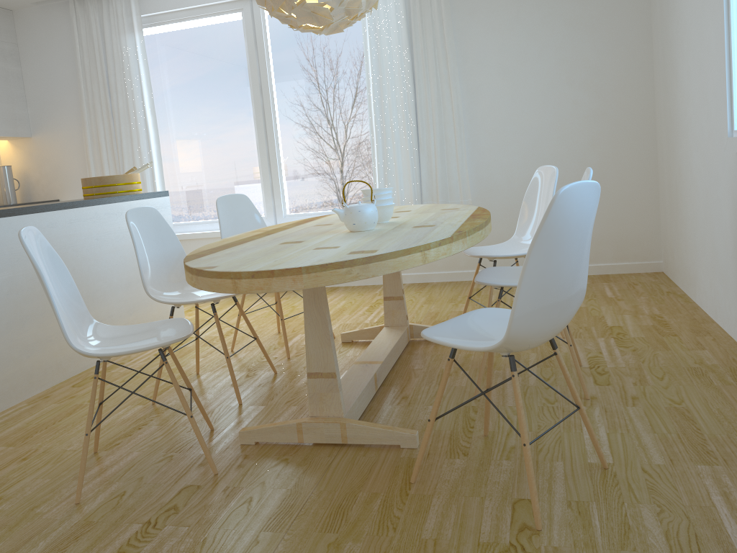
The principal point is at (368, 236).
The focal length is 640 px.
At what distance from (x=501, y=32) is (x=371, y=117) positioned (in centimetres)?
118

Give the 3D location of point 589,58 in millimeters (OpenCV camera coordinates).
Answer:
(1618, -1302, 4672)

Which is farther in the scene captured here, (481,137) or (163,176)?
(163,176)

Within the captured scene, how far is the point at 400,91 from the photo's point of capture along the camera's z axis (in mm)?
4954

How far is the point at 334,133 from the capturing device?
17.5 feet

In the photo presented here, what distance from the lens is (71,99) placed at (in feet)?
19.0

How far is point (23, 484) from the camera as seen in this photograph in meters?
2.24

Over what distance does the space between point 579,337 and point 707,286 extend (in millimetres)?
814

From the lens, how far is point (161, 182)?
5636 mm

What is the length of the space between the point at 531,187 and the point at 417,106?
1.64m

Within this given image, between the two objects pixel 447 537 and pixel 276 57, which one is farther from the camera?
pixel 276 57

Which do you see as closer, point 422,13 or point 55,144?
point 422,13

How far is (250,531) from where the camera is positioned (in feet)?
5.93

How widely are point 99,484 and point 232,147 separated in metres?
3.76

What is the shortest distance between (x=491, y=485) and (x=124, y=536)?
108 cm

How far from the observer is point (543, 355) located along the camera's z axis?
3092mm

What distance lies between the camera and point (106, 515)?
77.5 inches

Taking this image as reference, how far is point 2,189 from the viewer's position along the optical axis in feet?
19.2

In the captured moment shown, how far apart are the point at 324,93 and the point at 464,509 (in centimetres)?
406

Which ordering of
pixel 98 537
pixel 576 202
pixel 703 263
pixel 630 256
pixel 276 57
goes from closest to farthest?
pixel 576 202
pixel 98 537
pixel 703 263
pixel 630 256
pixel 276 57

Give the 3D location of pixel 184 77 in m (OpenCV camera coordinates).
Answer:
(-1.62, -1.39, 5.59)

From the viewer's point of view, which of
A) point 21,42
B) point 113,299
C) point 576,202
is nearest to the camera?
point 576,202

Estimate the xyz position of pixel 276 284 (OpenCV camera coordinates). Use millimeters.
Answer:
(-265, 139, 1823)
